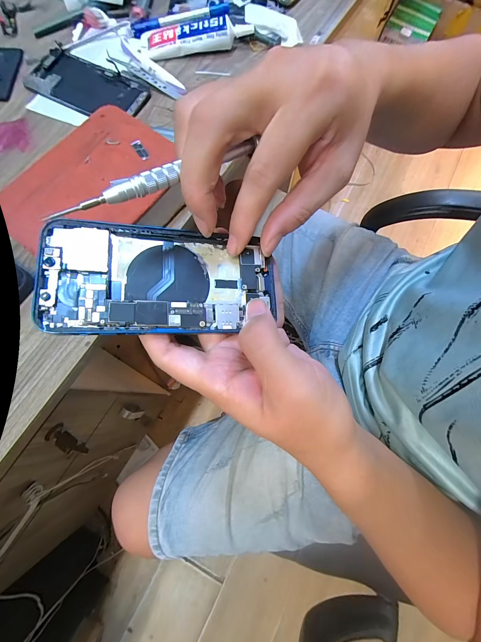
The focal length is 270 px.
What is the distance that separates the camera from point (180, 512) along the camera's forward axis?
0.35m

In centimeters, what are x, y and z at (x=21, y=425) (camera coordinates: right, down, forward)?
(-18.2, 8.7, 22.5)

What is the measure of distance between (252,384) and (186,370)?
0.04m

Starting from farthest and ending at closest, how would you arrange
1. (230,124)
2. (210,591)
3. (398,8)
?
(398,8)
(210,591)
(230,124)

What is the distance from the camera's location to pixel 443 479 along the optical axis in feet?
0.87

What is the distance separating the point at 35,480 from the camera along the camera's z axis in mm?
384

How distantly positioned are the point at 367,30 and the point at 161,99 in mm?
1099

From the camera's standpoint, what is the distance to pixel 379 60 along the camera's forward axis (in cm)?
18.1

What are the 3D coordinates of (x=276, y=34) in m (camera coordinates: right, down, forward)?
(0.045, -0.362, 0.342)

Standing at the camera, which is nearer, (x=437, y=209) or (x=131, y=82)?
(x=131, y=82)

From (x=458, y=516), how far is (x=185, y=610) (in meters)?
0.95

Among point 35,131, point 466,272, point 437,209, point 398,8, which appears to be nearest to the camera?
point 466,272

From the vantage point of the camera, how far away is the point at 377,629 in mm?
395

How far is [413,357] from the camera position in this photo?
26.7 centimetres

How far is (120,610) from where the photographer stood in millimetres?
762

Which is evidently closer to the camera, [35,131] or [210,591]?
[35,131]

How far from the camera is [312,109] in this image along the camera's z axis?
140mm

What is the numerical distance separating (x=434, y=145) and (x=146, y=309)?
38.5 cm

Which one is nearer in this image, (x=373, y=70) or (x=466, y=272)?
(x=373, y=70)

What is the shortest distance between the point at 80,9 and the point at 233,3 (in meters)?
0.20

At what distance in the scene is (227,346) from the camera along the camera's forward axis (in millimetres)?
184

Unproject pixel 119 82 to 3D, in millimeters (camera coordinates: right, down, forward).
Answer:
(-146, -287, 326)

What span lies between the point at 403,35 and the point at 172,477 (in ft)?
5.36
